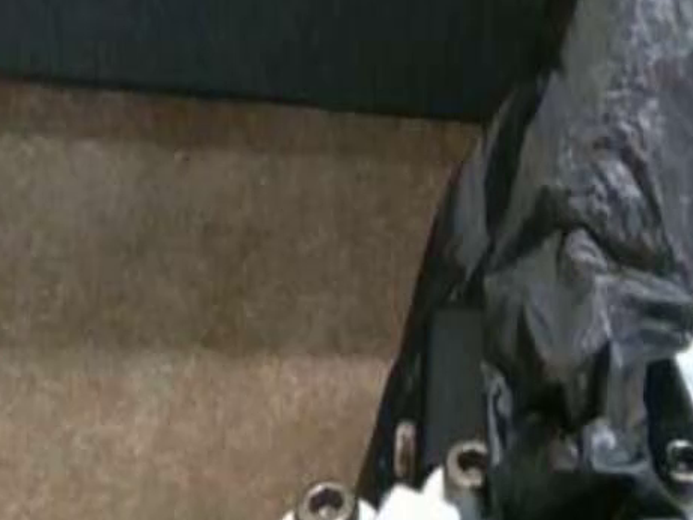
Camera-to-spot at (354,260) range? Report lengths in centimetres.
55.1
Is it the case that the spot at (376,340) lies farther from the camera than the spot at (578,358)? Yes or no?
yes
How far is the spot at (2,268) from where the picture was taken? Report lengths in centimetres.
52.8
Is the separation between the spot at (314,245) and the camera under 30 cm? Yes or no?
no
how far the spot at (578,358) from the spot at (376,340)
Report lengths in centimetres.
43.1
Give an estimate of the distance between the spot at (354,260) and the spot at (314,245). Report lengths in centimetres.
2.9
